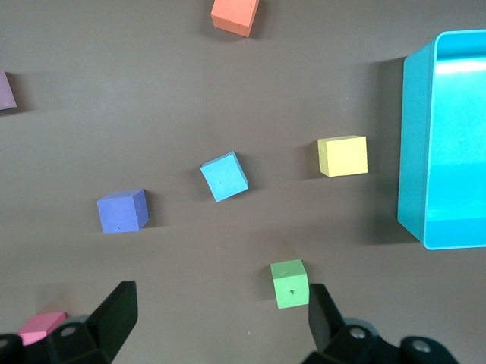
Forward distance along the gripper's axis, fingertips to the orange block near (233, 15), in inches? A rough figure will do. 12 in
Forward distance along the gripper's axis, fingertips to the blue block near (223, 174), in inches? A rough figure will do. 13 in
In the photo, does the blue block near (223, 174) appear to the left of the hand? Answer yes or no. yes
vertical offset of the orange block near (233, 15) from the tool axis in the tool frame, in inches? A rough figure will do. up by 11 in
